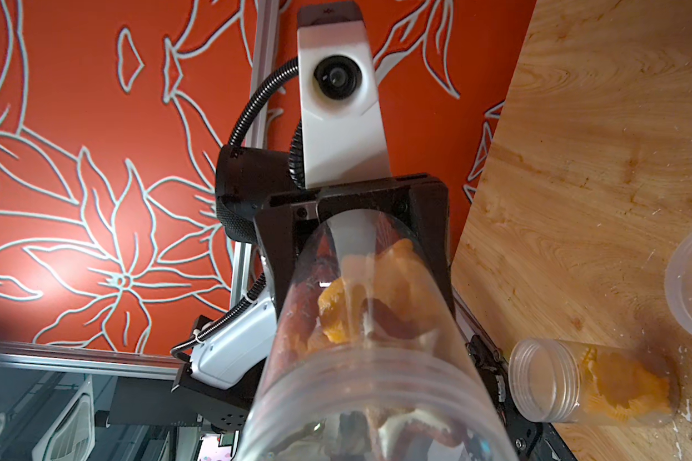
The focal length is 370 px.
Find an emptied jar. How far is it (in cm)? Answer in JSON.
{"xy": [573, 381], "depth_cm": 28.9}
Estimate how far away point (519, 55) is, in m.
0.640
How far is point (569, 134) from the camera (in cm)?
49.6
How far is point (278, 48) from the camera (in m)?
0.613
